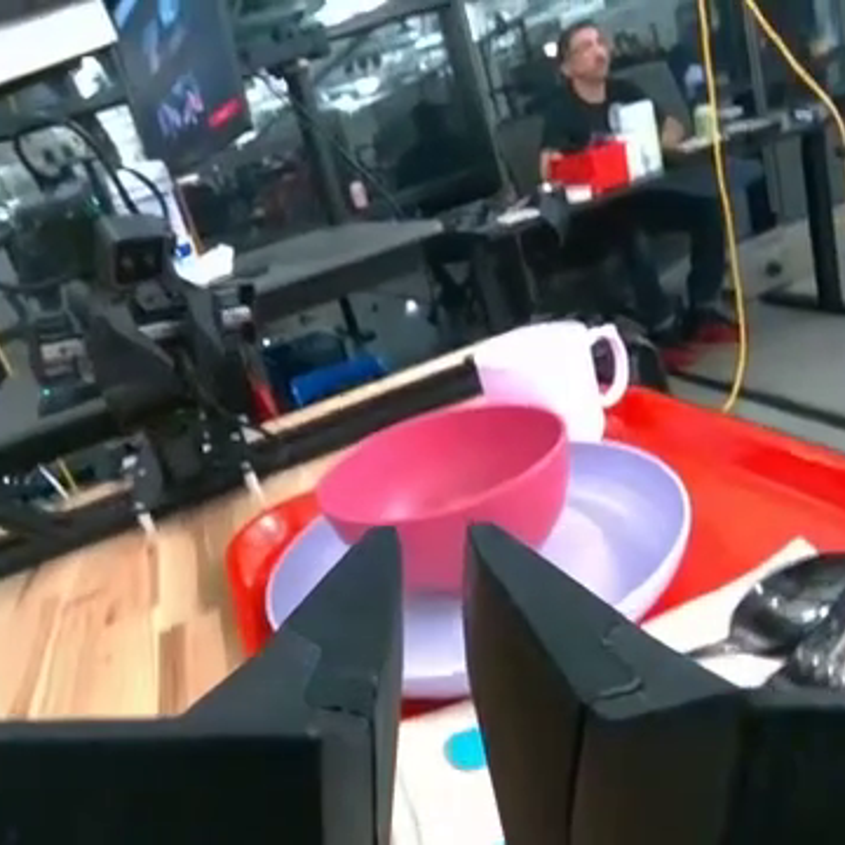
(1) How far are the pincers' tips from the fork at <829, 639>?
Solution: 292 mm
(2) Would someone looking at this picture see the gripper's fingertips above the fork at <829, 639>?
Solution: yes
